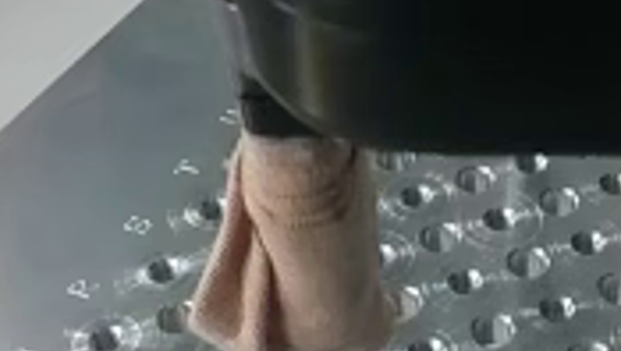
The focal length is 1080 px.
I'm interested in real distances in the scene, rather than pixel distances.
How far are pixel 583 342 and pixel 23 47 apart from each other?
17.3 cm

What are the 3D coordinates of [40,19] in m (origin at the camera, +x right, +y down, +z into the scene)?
(-0.072, -0.042, 0.311)

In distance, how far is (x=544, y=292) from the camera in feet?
0.70

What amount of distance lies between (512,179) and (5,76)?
0.14m

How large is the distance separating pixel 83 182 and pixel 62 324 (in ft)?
0.14

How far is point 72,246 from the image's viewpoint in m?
0.24

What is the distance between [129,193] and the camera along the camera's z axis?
0.25 metres

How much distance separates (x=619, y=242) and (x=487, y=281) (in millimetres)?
30

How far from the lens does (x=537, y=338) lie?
206 millimetres

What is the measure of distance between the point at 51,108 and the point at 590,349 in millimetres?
147

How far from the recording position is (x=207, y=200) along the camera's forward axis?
9.75 inches

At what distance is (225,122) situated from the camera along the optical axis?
0.27 metres

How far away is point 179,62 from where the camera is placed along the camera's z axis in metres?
0.29

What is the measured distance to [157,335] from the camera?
219 mm

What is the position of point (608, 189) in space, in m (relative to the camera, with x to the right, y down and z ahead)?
(0.067, 0.003, 0.237)

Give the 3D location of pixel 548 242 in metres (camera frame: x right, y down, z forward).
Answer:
(0.050, 0.014, 0.225)

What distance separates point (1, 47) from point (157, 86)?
1.93 inches

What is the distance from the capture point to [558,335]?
0.21 metres
